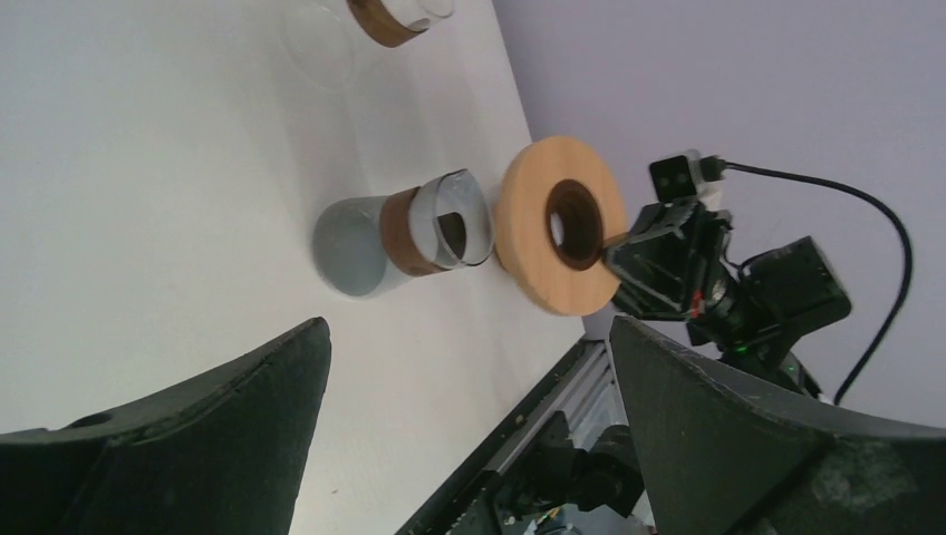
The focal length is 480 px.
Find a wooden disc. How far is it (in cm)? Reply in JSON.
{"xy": [560, 183], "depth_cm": 31.5}
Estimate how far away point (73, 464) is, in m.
0.05
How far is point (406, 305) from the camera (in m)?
0.47
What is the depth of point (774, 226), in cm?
67.1
